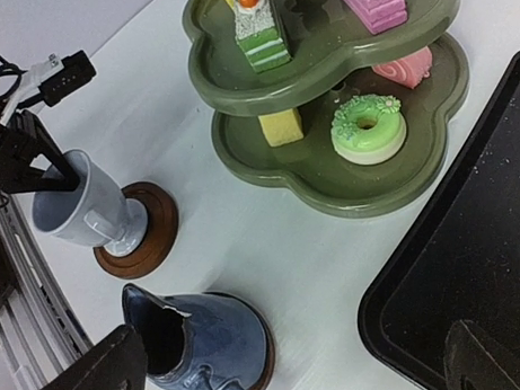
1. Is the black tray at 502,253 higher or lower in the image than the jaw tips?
higher
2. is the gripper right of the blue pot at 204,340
yes
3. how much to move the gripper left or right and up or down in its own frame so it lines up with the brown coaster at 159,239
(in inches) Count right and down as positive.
[-5.3, 5.9]
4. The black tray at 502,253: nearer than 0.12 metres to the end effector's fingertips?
no
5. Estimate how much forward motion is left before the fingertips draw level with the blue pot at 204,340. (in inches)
3.5
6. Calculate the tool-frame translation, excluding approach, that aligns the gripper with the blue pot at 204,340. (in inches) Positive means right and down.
[-2.3, 4.8]
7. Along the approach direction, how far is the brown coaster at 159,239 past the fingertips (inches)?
9.0
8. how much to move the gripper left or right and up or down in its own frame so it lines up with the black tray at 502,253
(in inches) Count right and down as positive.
[6.6, 4.3]
